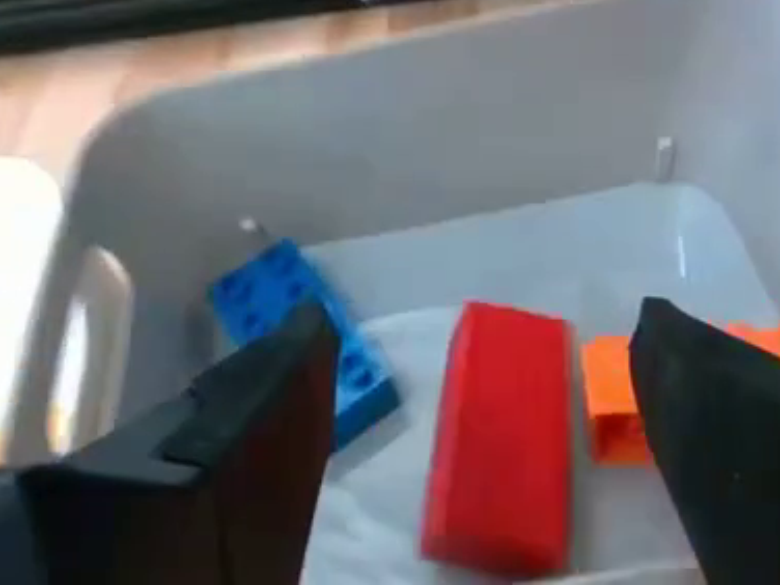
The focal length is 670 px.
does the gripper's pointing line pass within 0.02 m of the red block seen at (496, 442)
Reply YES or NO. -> NO
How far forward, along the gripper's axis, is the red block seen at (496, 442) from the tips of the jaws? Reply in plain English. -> The gripper's remaining advance to be level with the red block seen at (496, 442) is 0.040 m.
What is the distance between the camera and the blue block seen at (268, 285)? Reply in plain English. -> The blue block seen at (268, 285) is at a depth of 0.214 m.
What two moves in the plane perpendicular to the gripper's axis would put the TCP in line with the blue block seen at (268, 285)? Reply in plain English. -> The alignment correction needed for the blue block seen at (268, 285) in the gripper's own frame is 0.059 m to the left and 0.038 m down.
